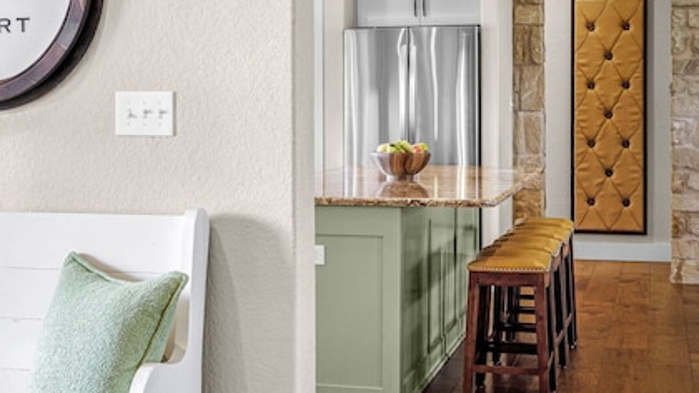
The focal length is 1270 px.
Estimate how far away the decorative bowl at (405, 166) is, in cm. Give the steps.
Edge pixels: (373, 158), (431, 157)
True size ≈ 26.4 cm
Size in pixels = sqrt((431 - 373)^2 + (158 - 157)^2) = 58 px
Depth = focal length * true size / size in pixels = 1270 * 26.4 / 58 = 578.1 cm
